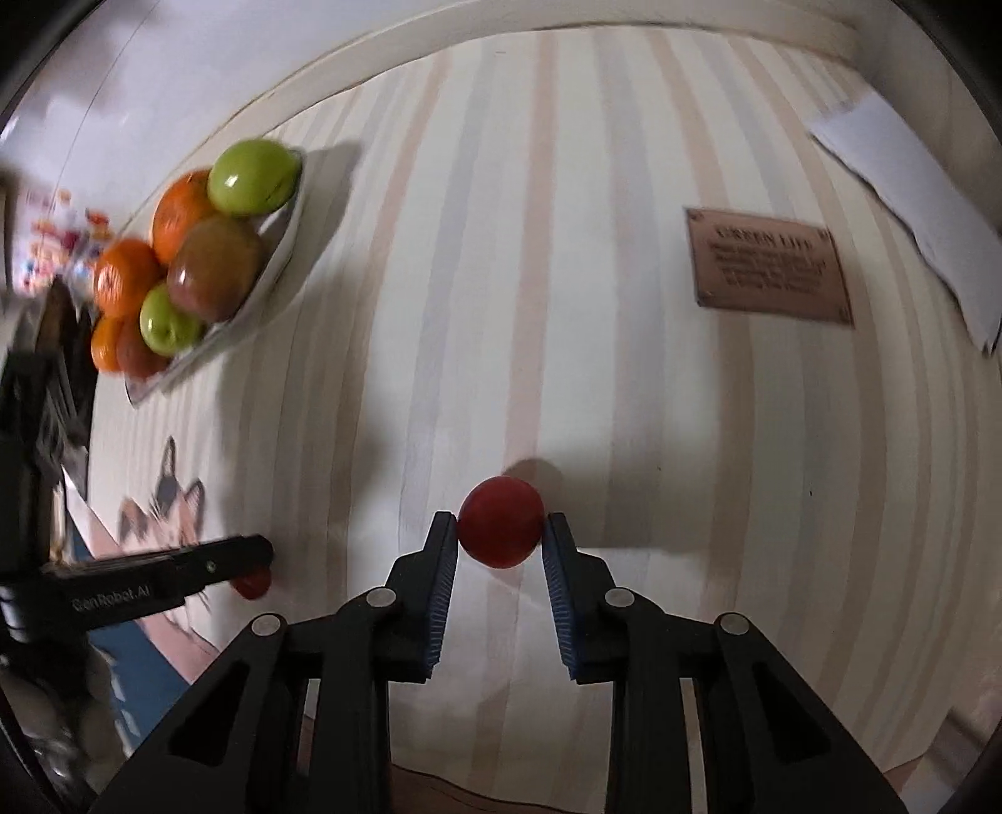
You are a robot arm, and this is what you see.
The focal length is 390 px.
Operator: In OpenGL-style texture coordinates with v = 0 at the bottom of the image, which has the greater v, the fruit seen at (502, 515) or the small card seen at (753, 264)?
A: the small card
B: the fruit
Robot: A: the small card
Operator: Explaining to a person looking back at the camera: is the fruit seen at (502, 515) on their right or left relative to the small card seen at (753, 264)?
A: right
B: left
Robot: A: right
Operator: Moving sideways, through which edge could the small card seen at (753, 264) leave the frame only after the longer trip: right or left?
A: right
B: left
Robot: B: left
